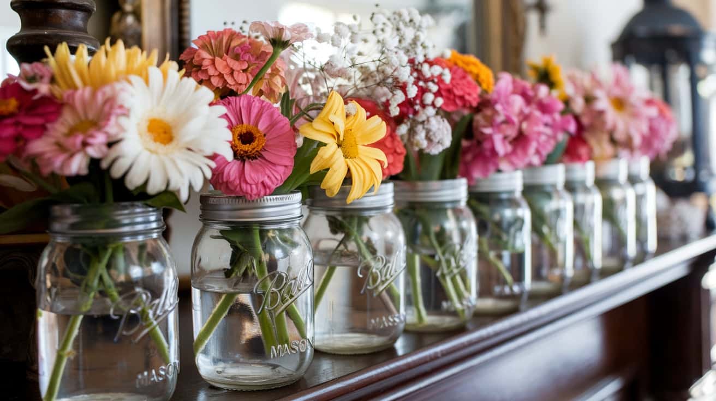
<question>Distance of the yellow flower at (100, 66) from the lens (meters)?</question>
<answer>0.639 m.</answer>
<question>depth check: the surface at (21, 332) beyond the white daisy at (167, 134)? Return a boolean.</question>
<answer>True</answer>
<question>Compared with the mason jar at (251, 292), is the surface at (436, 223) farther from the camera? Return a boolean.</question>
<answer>True</answer>
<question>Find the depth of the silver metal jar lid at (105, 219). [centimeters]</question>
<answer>65.8 cm.</answer>
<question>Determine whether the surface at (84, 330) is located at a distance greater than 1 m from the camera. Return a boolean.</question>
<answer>False</answer>
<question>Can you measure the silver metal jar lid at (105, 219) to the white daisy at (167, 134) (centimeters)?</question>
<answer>7.0 cm.</answer>
